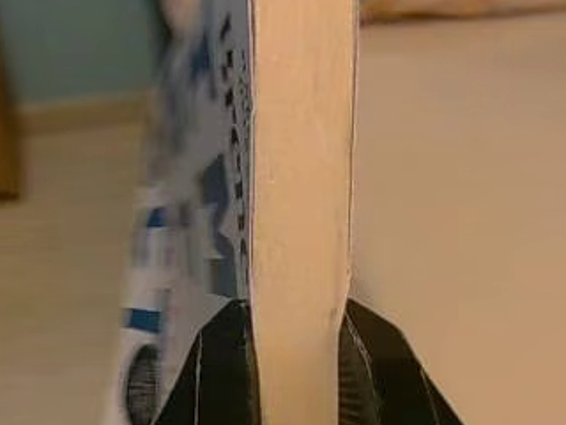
### How far off is the surface at (370, 349) from whoever took this picture, in cm? Roughly is fine. Number only.
8

### Please tell me whether the surface at (388, 7) or the surface at (326, 66) is farther from the camera.
surface at (388, 7)

### camera to the surface at (294, 317) distance pls
Use cm. Roughly is fine. Number only.
9

### Which one is more in the foreground, the surface at (421, 32) or the surface at (221, 415)?
surface at (221, 415)

